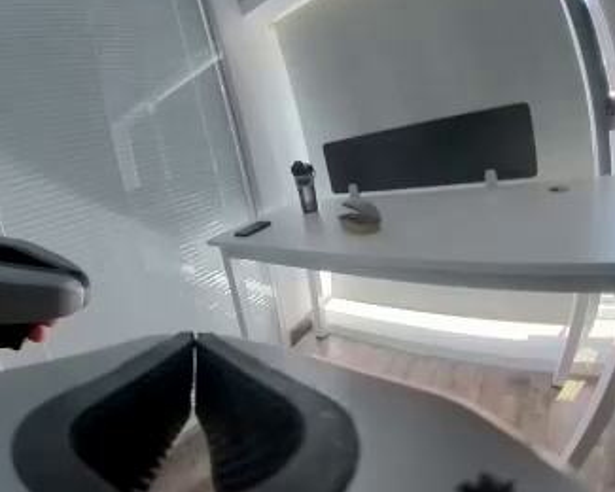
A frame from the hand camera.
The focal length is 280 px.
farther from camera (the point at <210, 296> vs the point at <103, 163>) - The point at <210, 296>
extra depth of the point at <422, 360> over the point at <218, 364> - 135.6 centimeters
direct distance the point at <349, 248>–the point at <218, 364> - 69.5 centimeters
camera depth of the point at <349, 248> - 77.3 centimeters
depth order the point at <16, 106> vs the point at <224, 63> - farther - The point at <224, 63>
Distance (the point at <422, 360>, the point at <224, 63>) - 170.3 centimeters
